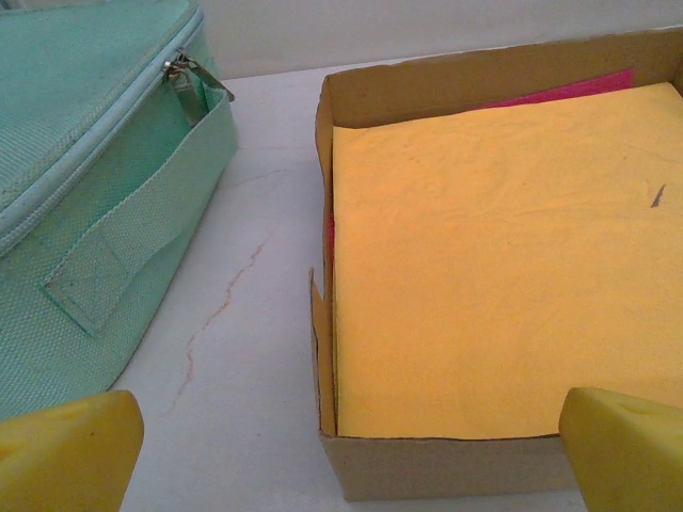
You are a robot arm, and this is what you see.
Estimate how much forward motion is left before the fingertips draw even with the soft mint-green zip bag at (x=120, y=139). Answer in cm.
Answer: I'd say 11.1 centimetres.
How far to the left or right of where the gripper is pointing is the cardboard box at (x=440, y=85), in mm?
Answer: Roughly 55 millimetres right.
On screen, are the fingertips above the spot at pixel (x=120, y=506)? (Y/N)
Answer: Y.
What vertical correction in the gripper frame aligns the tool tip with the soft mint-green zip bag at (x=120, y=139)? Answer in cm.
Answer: The gripper should go 4.0 centimetres up.
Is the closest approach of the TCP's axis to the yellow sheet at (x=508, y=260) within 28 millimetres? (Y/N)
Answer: N
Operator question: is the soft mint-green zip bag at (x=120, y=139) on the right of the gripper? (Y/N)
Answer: N
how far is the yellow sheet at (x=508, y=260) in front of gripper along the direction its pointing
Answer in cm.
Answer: 9.1 centimetres ahead.
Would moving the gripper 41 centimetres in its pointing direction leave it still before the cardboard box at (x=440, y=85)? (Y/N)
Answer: N
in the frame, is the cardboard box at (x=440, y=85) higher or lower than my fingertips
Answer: In the frame, the cardboard box at (x=440, y=85) appears higher than the fingertips.
